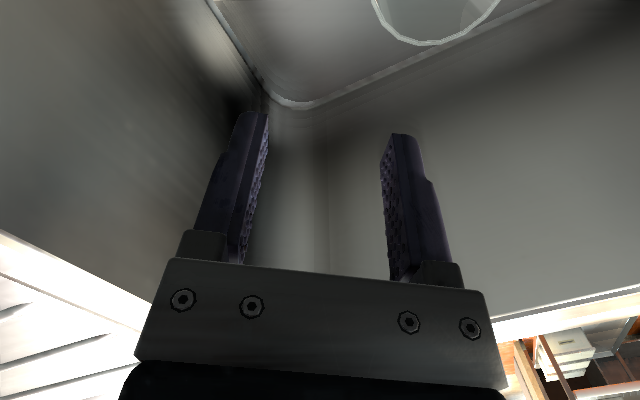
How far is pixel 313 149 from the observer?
0.35 metres

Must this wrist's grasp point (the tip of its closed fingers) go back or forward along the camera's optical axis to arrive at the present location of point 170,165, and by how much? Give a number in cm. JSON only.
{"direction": "forward", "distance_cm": 7.5}

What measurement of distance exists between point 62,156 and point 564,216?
0.897 feet

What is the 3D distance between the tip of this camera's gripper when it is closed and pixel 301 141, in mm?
242

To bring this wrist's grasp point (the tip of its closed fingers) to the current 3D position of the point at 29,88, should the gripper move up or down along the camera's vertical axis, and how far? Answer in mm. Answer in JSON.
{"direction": "up", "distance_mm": 23}

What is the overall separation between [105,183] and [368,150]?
22.2cm

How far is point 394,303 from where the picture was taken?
2.75 inches

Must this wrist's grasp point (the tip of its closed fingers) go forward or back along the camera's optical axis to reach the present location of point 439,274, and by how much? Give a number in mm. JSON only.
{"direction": "back", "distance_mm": 42}

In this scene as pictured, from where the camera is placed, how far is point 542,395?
103.01 inches

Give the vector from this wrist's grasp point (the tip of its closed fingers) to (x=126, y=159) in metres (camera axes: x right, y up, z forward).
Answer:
(-0.103, -0.002, 0.046)

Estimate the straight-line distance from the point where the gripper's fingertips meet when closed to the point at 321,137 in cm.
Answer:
23.8

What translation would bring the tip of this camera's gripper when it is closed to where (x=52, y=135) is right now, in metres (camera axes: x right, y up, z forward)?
(-0.116, 0.004, 0.014)

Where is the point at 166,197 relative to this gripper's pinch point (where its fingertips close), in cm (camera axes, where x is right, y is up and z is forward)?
(-9.1, -2.1, 6.4)

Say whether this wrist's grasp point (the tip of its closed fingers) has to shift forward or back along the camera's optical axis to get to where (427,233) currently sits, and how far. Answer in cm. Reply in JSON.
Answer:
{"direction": "back", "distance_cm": 3.3}

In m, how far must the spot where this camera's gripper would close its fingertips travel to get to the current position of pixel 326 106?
0.28

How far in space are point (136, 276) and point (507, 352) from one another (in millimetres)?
3748

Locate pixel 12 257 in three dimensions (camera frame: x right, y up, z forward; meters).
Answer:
(-0.112, -0.021, 0.123)

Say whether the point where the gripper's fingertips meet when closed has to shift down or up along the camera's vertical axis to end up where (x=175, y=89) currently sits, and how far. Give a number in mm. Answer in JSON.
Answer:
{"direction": "up", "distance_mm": 53}

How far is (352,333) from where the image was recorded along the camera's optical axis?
0.212 ft

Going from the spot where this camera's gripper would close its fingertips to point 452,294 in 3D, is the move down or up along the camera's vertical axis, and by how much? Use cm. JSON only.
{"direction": "down", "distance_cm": 4.4}
